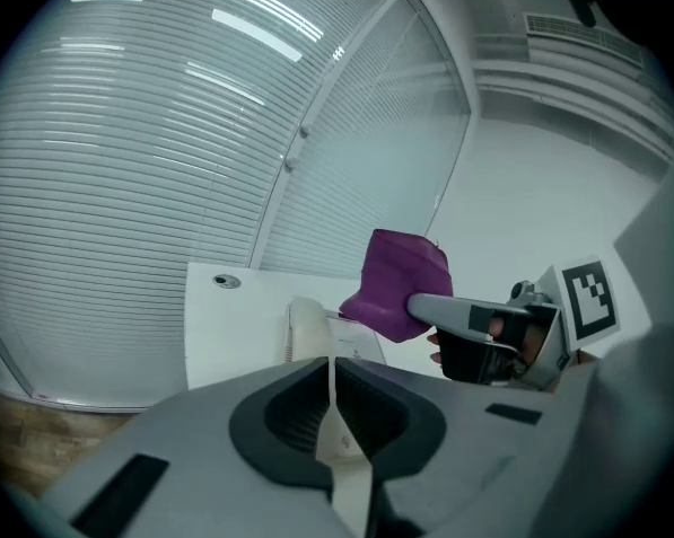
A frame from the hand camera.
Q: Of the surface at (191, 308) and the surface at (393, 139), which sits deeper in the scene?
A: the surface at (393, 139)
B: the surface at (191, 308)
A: A
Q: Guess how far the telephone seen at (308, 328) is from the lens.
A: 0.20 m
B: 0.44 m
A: A
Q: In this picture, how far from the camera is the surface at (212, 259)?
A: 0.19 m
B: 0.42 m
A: B
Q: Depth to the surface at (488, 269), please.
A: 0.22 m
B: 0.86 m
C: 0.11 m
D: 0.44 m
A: B
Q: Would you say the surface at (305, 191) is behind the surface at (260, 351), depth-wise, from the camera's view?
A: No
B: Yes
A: B
